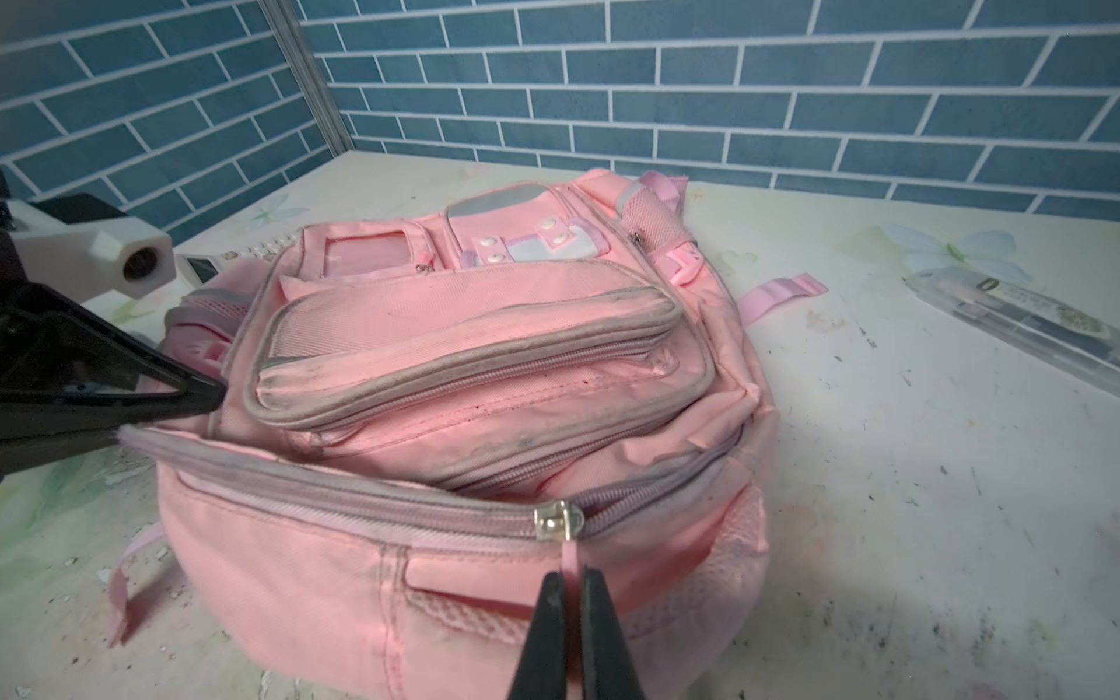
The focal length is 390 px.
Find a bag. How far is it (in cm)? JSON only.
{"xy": [492, 370], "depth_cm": 17.5}
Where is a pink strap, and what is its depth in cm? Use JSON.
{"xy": [779, 290], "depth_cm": 35.5}
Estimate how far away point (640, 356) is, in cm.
19.5
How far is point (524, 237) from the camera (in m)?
0.34
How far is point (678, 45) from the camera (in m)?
0.45
